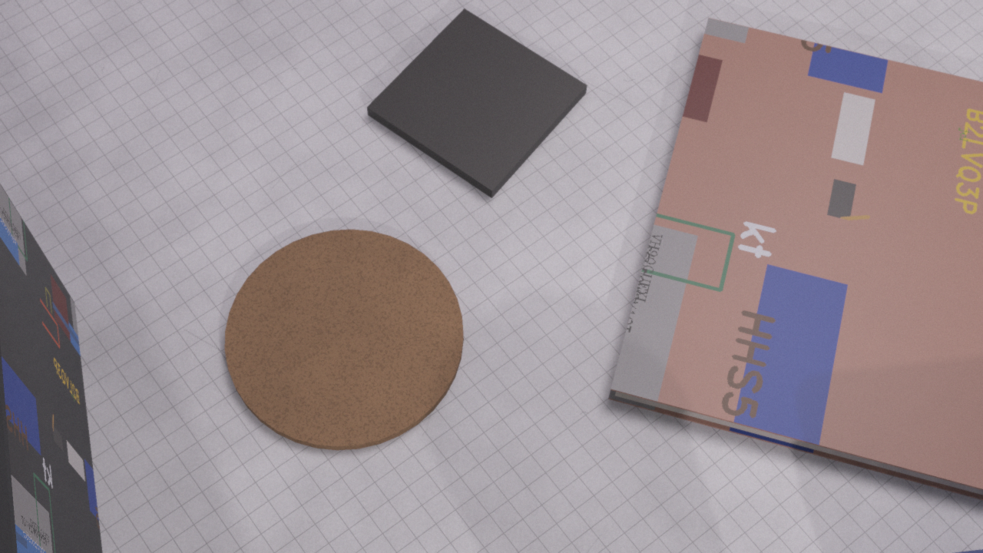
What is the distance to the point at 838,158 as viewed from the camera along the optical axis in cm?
49.4

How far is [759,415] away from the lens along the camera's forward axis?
446 mm

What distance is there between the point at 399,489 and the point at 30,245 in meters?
0.147

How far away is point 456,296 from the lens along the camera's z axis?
1.562 feet

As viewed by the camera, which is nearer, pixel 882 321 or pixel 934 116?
pixel 882 321

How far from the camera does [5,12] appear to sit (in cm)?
53.2

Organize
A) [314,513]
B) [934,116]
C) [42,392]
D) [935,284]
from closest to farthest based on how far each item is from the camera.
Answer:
[42,392], [314,513], [935,284], [934,116]

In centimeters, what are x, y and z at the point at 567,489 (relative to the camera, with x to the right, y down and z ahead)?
(2.6, 7.3, 44.3)

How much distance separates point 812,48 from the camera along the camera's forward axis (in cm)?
51.8

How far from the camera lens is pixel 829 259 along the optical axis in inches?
18.67

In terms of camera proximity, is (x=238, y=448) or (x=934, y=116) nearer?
(x=238, y=448)

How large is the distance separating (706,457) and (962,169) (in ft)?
0.506

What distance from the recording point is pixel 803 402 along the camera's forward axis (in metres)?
0.448

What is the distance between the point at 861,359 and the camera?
17.96 inches

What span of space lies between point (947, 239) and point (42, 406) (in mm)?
322

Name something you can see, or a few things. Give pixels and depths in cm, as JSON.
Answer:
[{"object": "tile", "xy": [477, 101], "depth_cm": 50.9}]

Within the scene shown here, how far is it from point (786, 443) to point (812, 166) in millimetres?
111

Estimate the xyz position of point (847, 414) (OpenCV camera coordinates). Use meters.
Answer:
(0.123, 0.048, 0.447)
